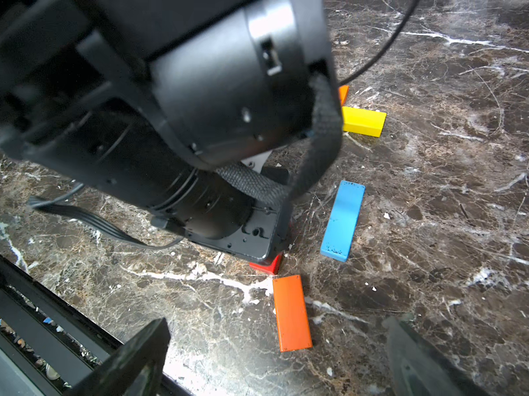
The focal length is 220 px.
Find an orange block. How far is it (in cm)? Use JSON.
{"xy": [294, 336], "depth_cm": 20.4}
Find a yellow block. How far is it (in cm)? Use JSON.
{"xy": [363, 121], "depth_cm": 30.1}
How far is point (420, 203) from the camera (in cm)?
25.4
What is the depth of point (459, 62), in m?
0.342
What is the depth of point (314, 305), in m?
0.226
